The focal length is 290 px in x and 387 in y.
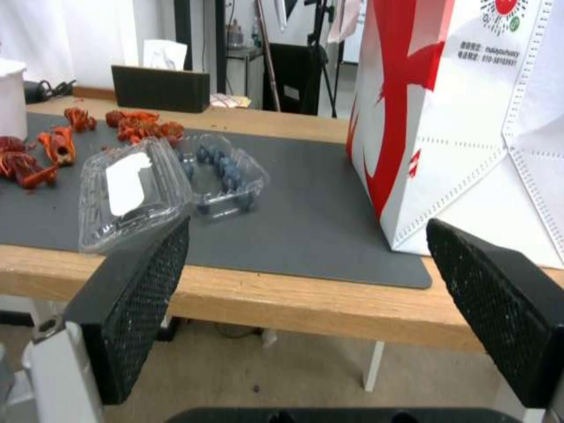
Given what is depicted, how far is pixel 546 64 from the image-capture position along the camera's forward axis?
236 mm

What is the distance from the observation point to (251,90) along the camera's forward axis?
209.9 cm

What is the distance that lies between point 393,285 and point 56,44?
3.455 feet

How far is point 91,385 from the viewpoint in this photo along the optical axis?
0.211ft

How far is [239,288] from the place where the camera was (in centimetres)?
25.2

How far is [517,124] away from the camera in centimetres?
25.3

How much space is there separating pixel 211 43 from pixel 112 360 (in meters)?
1.50

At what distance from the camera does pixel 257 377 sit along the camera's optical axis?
1.11 m

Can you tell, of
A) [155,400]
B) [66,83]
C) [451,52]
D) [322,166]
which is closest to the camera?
[451,52]

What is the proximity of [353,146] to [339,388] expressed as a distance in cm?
87.4

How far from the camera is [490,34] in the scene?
0.760ft

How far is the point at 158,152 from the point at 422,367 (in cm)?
123.4

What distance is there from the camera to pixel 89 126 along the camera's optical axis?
0.57m

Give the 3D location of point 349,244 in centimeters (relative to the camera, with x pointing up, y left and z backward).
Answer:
(-2.8, -7.3, -31.6)

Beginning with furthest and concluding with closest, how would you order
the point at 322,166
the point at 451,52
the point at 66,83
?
the point at 66,83 → the point at 322,166 → the point at 451,52

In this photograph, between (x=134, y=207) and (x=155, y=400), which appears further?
(x=155, y=400)

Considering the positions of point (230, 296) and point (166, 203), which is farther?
point (166, 203)

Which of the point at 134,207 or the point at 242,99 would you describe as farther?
the point at 242,99

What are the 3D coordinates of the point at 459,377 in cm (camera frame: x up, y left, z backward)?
(-51.7, -72.7, -117.2)

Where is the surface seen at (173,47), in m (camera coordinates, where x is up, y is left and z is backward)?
(0.334, 0.300, -0.772)

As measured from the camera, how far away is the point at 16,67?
1.536ft

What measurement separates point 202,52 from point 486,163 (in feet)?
4.20

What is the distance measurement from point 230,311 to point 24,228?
24.8 centimetres
